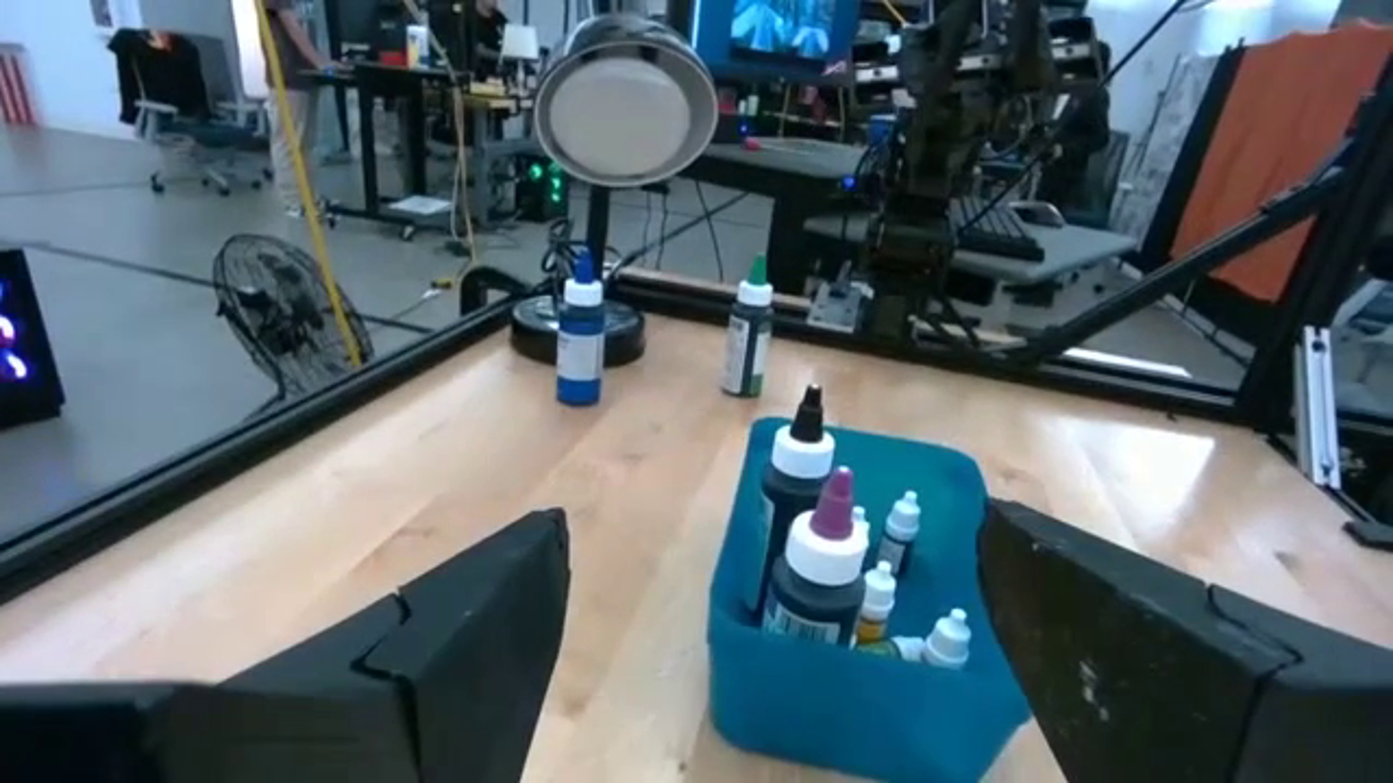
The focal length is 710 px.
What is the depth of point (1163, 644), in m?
0.07
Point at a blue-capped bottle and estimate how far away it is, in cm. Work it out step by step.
Location: (582, 303)
Edges: (581, 251), (581, 405)
Size in the image = 405 - 251 = 154 px
Physical size: about 12.0 cm
Depth = focal length * physical size / size in the image = 710 * 12.0 / 154 = 55.3 cm
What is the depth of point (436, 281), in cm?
302.0
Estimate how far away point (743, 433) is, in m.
0.56
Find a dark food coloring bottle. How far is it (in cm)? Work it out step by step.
Location: (815, 583)
Edges: (786, 546), (863, 561)
Size in the image = sqrt((863 - 786)^2 + (561 - 546)^2) = 78 px
Physical size: about 3.0 cm
Depth = focal length * physical size / size in the image = 710 * 3.0 / 78 = 27.3 cm
